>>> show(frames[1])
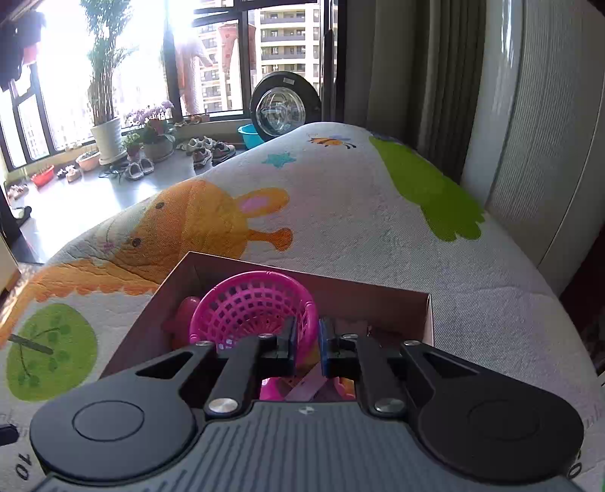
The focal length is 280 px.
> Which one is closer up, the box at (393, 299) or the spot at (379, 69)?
box at (393, 299)
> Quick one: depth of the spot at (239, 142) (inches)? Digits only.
81.4
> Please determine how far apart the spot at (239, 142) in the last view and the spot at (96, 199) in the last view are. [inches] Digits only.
46.9
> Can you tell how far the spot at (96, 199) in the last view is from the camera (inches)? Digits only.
62.2
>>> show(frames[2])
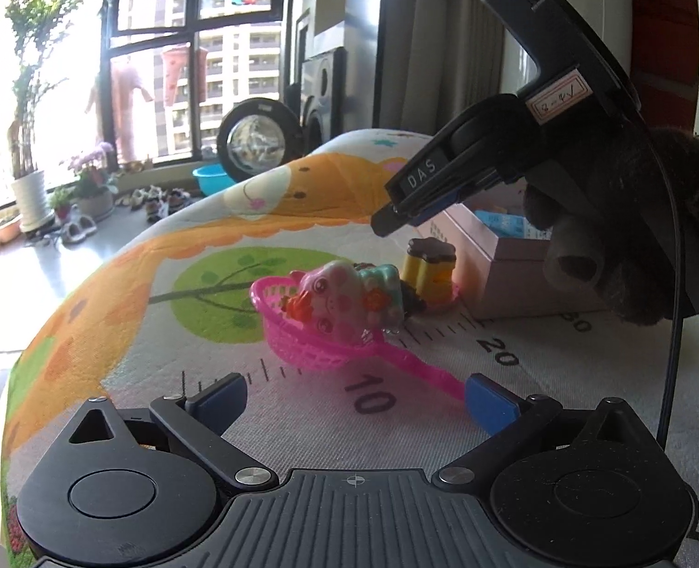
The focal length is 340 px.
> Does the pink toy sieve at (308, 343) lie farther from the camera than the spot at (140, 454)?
Yes
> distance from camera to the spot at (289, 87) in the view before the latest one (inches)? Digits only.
55.7
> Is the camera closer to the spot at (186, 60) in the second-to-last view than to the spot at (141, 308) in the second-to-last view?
No
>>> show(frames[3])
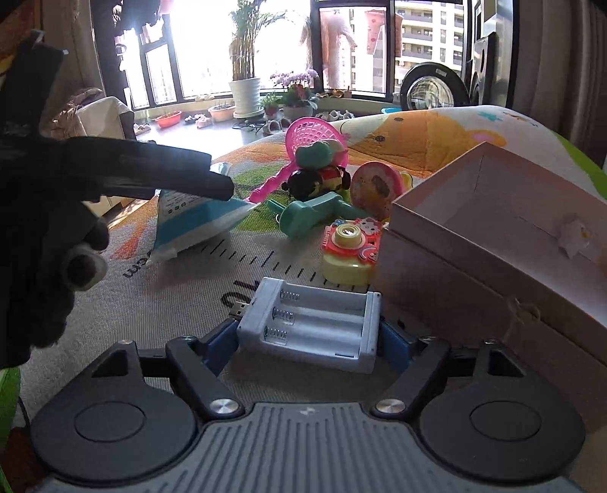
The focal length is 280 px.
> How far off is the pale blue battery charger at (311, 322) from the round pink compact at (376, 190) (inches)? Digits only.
6.0
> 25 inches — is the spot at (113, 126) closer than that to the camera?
No
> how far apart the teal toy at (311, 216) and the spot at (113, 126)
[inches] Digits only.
58.1
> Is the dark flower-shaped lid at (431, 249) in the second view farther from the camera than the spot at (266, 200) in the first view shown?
No
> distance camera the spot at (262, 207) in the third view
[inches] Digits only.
10.6
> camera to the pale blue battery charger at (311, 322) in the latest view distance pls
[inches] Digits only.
4.8
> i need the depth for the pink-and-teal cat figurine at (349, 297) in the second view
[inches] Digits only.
7.2
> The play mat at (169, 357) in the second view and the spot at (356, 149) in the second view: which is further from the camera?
spot at (356, 149) in the second view
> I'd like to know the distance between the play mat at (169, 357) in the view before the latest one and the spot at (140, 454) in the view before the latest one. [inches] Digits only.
6.1
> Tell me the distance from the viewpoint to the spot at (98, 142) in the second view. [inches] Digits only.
71.4
